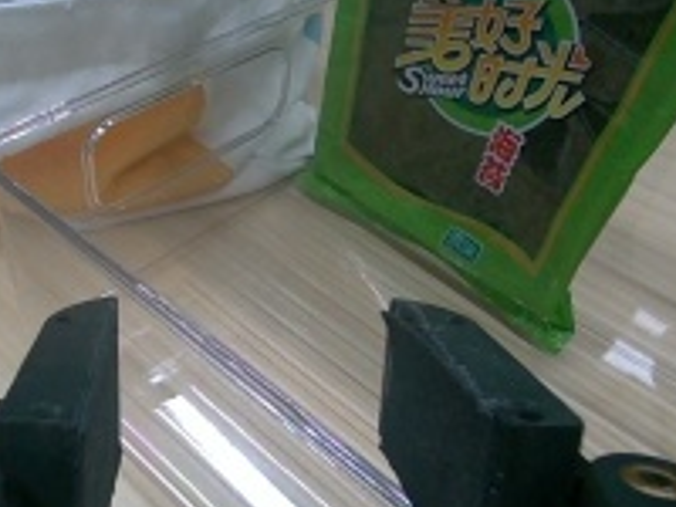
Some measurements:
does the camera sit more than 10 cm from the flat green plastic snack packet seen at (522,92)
Yep
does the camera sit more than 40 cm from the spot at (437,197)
Nope
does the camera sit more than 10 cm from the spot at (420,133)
Yep
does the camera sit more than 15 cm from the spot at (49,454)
Nope
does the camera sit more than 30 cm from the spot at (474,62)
Nope
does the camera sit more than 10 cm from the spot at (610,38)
Yep
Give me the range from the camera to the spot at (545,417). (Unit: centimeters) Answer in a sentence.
The camera is separated from the spot at (545,417) by 7.7 cm.
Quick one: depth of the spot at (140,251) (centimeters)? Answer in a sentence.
Seen from the camera, the spot at (140,251) lies at a depth of 26.2 cm.
